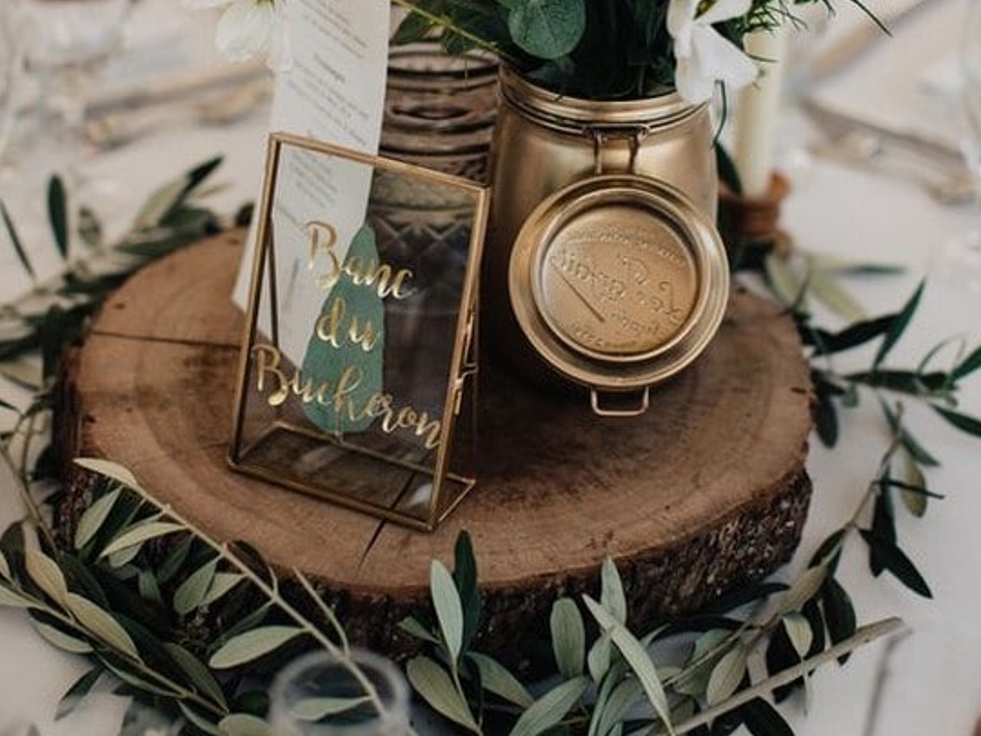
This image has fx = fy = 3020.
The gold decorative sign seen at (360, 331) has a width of ten centimetres.
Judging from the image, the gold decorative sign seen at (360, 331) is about fifteen centimetres long.
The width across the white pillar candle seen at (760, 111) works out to two centimetres.
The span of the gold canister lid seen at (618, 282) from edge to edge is nine centimetres.
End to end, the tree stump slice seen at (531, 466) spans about thirty-two centimetres.
